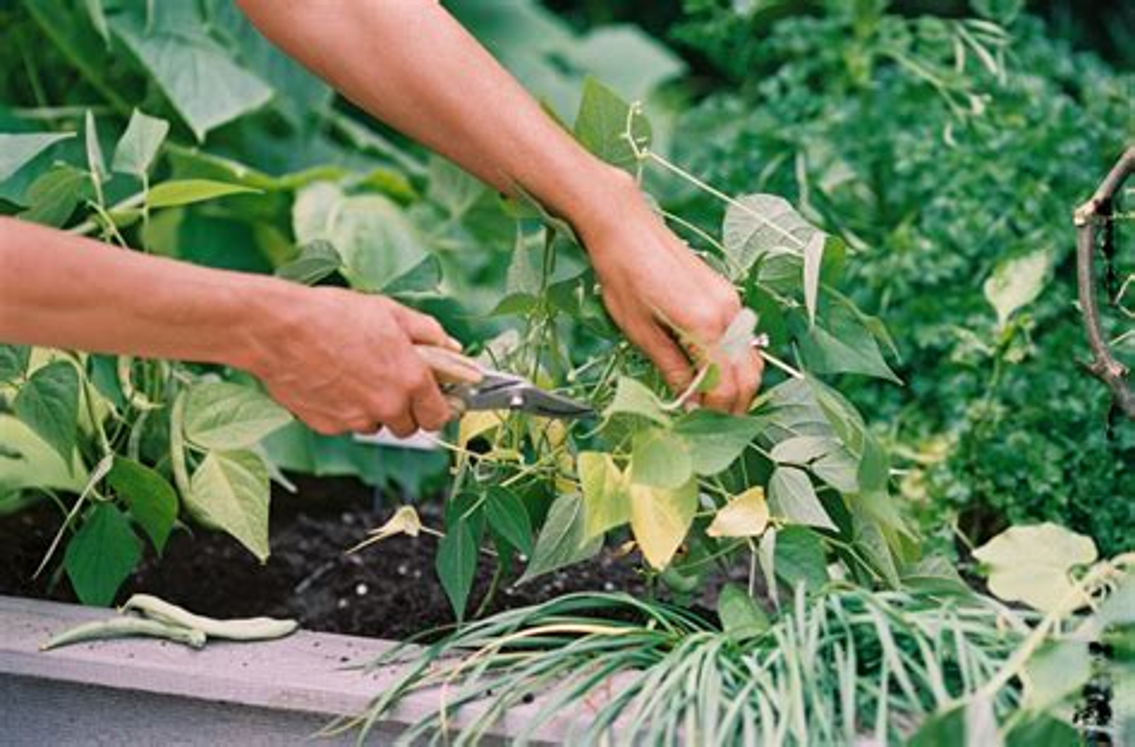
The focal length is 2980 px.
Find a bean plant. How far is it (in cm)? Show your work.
Location: (662, 441)
Edges: (465, 417), (868, 427)
Size in pixels = √((868 - 465)² + (427 - 417)²) = 403 px
True size ≈ 27.1 cm
Depth = focal length · true size / size in pixels = 2980 · 27.1 / 403 = 200.4 cm
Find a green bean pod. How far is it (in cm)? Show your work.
Location: (209, 623)
Edges: (123, 606), (290, 633)
Size in pixels = √((290 - 123)² + (633 - 606)²) = 169 px
True size ≈ 11.6 cm
Depth = focal length · true size / size in pixels = 2980 · 11.6 / 169 = 204.5 cm
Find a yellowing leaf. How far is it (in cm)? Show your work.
Location: (1038, 566)
Edges: (975, 556), (1093, 561)
Size in pixels = √((1093 - 975)² + (561 - 556)²) = 118 px
True size ≈ 7.1 cm
Depth = focal length · true size / size in pixels = 2980 · 7.1 / 118 = 179.3 cm
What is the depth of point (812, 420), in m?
2.001
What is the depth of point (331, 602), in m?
2.403
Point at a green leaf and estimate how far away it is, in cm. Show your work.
Location: (192, 73)
Edges: (113, 17), (250, 111)
Size in pixels = √((250 - 113)² + (111 - 17)²) = 166 px
True size ≈ 15.8 cm
Depth = focal length · true size / size in pixels = 2980 · 15.8 / 166 = 283.6 cm
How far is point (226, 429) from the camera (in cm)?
208.2
